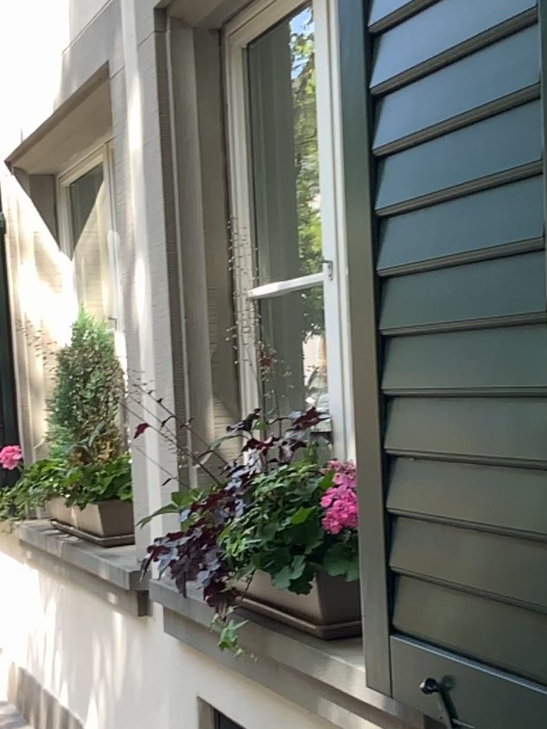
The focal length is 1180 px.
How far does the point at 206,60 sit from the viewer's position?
125 inches

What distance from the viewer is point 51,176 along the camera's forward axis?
15.7ft

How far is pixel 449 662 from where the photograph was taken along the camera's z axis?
1.73m

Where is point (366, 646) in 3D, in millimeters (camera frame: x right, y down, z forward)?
(158, 478, 1989)

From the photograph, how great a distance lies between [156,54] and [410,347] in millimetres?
1661

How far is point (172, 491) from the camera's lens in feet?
9.35

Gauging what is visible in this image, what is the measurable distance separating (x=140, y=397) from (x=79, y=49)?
1175 millimetres

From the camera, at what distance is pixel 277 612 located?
7.53 ft

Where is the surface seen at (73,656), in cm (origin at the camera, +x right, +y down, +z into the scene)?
(-73, 107, 425)

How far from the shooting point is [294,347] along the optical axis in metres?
3.07

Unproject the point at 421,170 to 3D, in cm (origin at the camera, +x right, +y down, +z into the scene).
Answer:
(22, -29, 177)

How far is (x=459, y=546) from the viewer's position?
5.59 feet

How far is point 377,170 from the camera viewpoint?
6.16 feet

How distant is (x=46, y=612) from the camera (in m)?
4.77

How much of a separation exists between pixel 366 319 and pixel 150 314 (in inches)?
56.3
